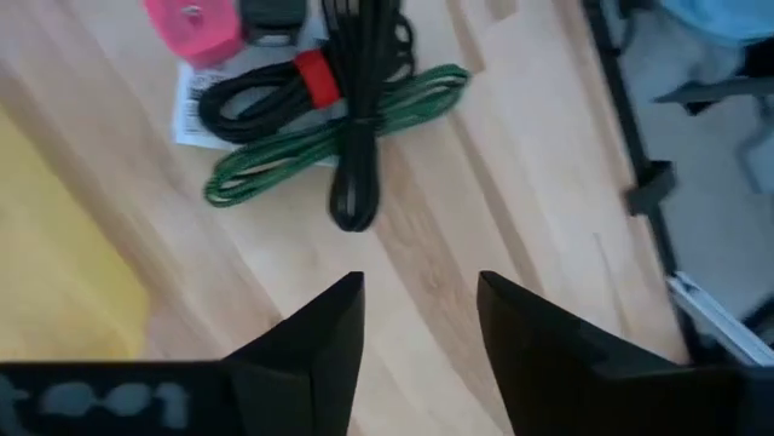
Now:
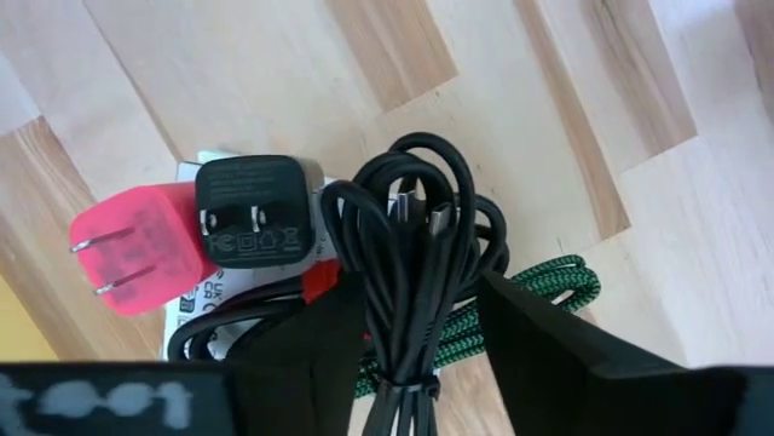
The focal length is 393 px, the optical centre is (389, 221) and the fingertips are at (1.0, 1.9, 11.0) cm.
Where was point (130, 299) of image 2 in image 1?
[185, 43]
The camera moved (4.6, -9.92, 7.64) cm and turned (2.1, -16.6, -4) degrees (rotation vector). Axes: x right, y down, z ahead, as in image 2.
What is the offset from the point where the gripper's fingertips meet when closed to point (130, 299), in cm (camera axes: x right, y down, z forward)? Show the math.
Match in image 1: (185, 43)
Lens distortion: small
Without the rotation = (185, 43) rotated by (-2.1, 16.6, 4) degrees = (326, 67)
Shift in y = 67 - 299 = -232 px
Pixels from centre = 67 - 221 = -154 px
Depth = (focal length * move down - pixels from centre * move ahead) / shift = (393 * (-9.92) - (-154) * 7.64) / (-232) = (-3898.56 - (-1176.56)) / (-232) = -2722 / (-232) = 11.7 cm
Right of the camera = (x - centre x) * depth / focal length = (130 - 389) * 11.7 / 393 = -7.7 cm
Down from the camera = (y - centre y) * depth / focal length = (299 - 221) * 11.7 / 393 = 2.3 cm
Offset = (right, down, depth) - fingertips = (-7.7, 2.3, 11.7) - (1.0, 1.9, 11.0) = (-8.7, 0.4, 0.7) cm
Between the fingers? no
